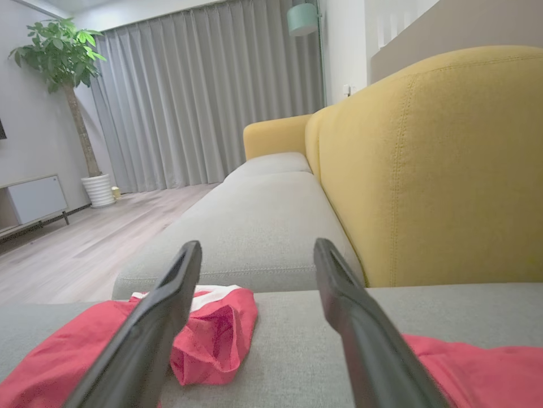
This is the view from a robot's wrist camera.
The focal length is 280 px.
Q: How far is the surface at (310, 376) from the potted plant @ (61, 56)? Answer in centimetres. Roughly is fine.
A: about 366cm
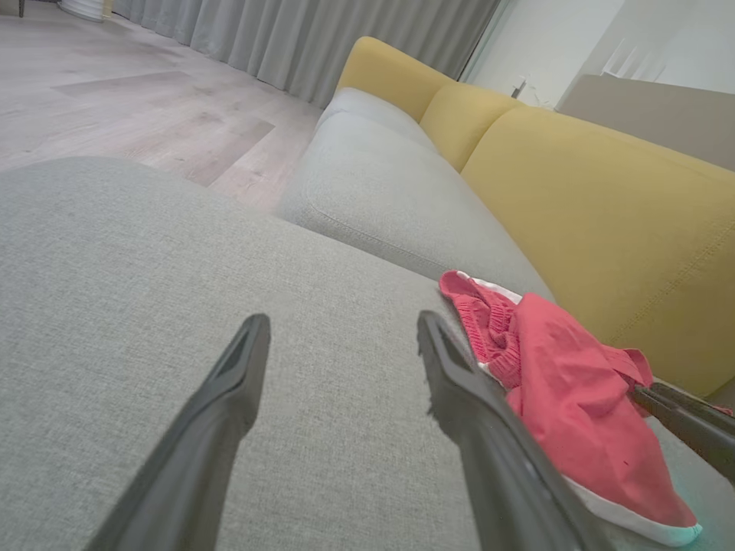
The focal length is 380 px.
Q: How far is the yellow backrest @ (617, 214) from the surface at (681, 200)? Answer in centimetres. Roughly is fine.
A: about 11cm
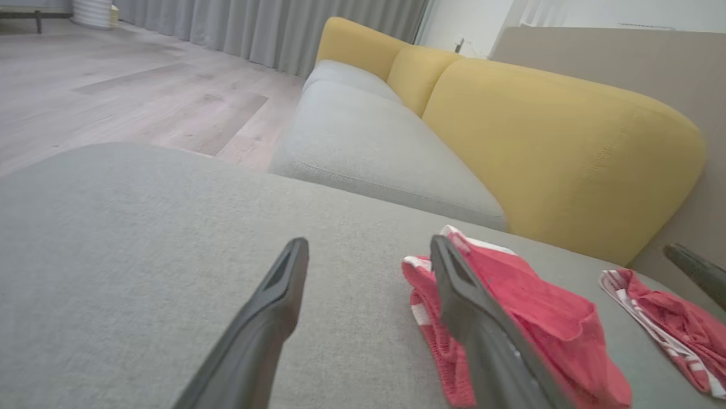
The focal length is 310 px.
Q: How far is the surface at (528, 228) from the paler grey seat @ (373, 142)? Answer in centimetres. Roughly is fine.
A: about 42cm
